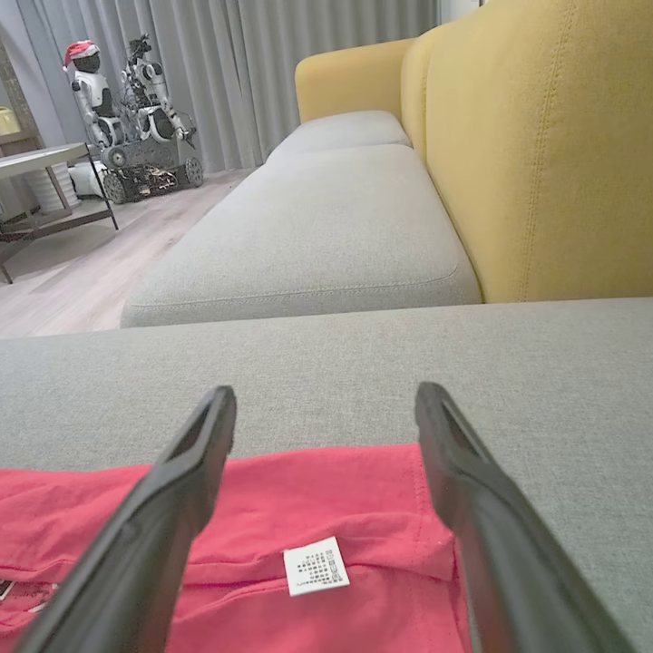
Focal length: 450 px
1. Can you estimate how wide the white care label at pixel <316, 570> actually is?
2.6 cm
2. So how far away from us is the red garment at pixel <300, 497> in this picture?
25.0 cm
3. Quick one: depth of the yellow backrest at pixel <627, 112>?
42.8 cm
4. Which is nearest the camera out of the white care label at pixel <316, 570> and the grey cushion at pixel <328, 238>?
The white care label
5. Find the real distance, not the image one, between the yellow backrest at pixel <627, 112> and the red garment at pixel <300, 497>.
48.5 cm
